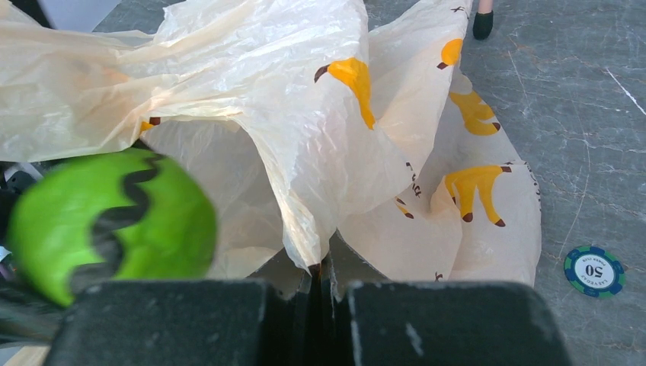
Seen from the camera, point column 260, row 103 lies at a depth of 11.4 centimeters.
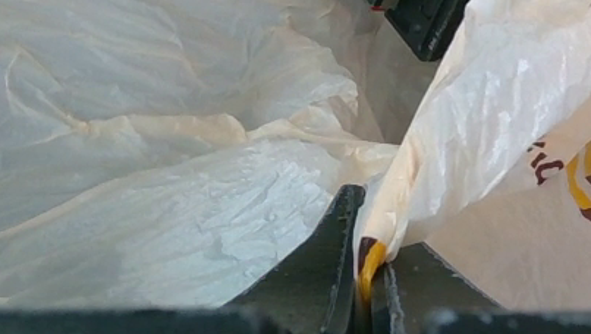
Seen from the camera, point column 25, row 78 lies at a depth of 24.6 centimeters.
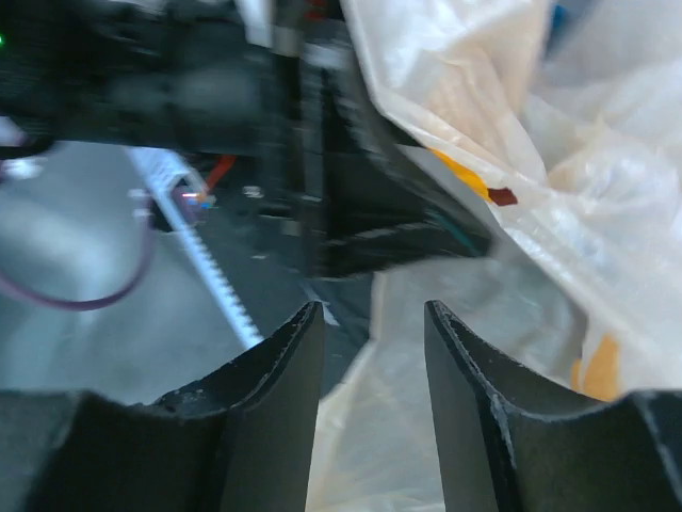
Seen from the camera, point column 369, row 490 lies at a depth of 28.2 centimeters.
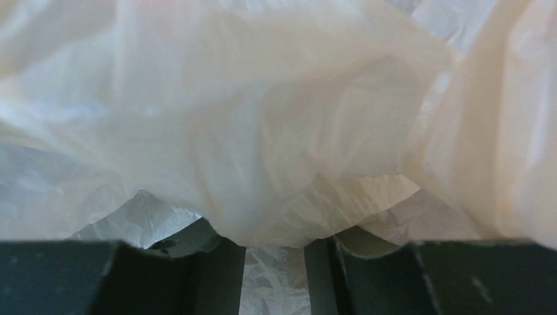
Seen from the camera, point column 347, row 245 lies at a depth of 7.2 centimeters.
